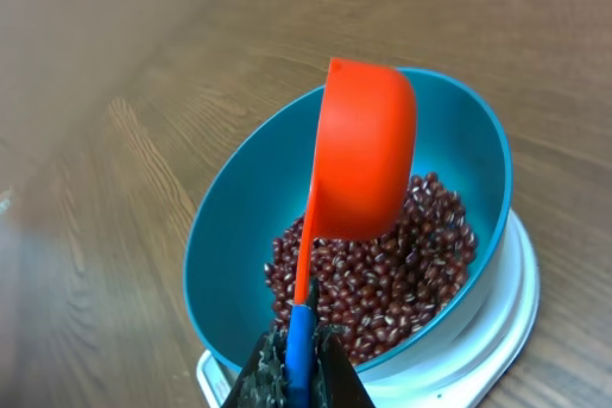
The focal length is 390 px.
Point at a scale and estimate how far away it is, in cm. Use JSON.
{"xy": [436, 402], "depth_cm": 18.3}
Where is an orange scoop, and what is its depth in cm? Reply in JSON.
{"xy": [367, 117], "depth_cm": 11.2}
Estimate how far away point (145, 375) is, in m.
0.32
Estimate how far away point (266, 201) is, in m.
0.26
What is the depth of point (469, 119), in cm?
17.7
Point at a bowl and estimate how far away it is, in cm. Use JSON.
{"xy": [254, 201], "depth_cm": 25.1}
